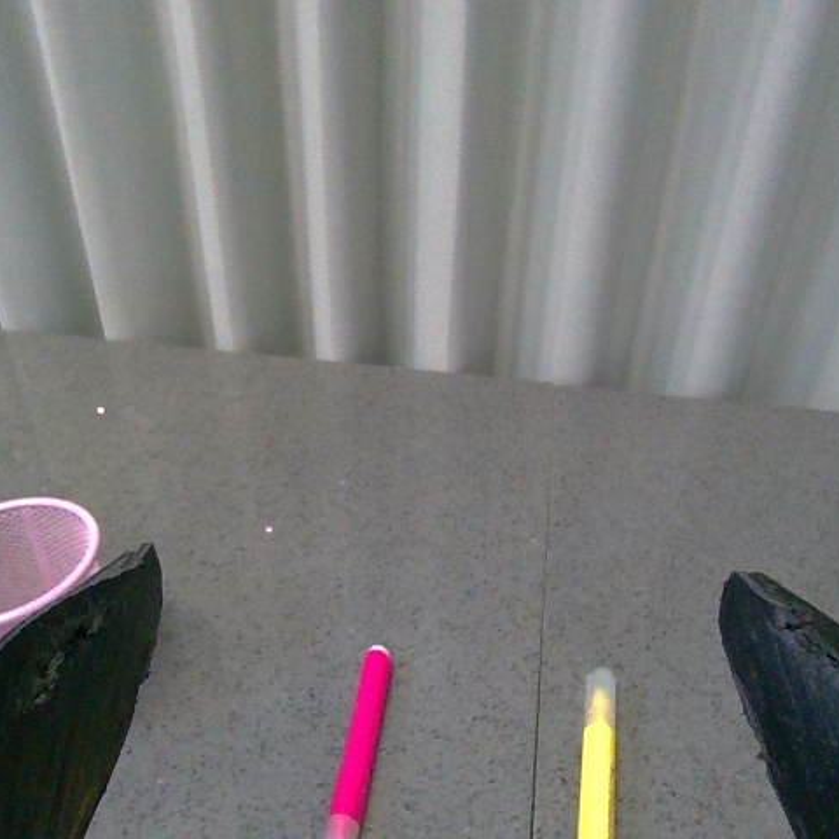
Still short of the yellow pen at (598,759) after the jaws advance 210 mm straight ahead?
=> no
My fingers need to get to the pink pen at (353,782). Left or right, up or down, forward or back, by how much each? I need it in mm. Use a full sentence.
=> That's 23 mm to the left, 231 mm down and 118 mm forward.
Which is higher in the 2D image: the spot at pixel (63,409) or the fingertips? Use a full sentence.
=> The spot at pixel (63,409) is higher in the 2D image.
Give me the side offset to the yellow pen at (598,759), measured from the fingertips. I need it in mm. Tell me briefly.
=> Estimate: 91 mm to the right.
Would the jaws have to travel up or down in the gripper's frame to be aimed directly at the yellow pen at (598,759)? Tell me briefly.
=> You'd move down.
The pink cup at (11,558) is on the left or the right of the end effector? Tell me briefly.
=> The pink cup at (11,558)? left.
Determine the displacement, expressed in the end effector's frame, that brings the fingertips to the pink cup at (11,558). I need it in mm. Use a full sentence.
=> Move the gripper 208 mm to the left, 174 mm down and 206 mm forward.
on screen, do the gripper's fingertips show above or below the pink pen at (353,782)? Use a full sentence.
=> The gripper's fingertips appear above the pink pen at (353,782) in the frame.
